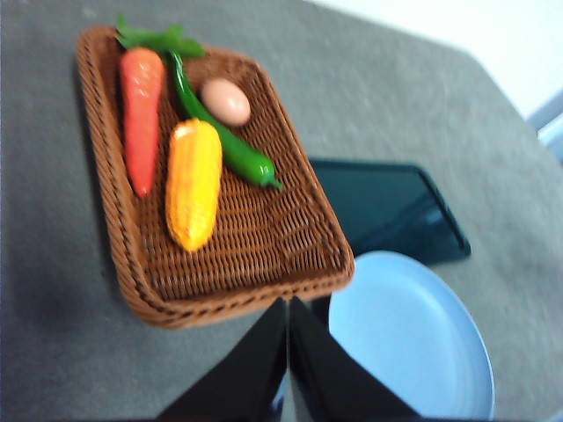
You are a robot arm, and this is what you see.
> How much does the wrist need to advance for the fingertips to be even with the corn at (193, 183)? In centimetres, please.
21.0
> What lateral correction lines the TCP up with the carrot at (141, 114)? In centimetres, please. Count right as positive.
-13.1
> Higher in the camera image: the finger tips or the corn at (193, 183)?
the corn at (193, 183)
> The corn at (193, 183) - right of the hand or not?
no
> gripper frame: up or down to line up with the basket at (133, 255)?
down
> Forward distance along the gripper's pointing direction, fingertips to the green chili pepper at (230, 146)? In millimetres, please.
293
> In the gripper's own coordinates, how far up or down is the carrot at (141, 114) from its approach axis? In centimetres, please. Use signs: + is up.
2.7
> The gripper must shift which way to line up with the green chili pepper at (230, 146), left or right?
left
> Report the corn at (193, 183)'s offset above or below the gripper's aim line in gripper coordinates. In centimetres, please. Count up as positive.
-2.2
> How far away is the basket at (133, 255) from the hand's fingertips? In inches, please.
6.9
